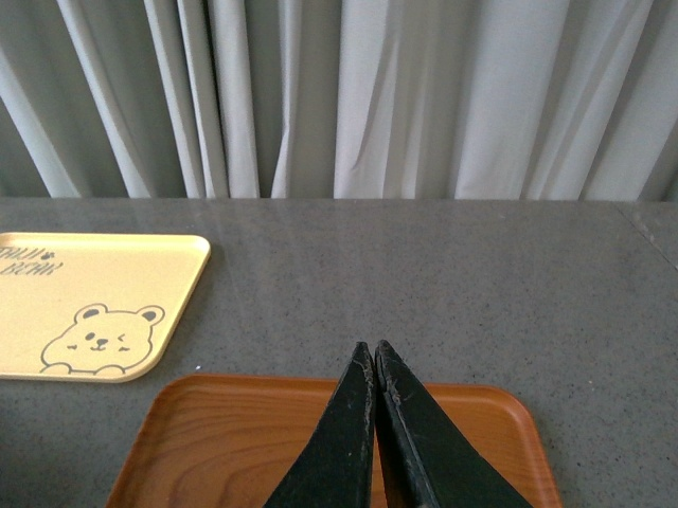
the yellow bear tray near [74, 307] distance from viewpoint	0.448 m
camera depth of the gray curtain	0.545 m
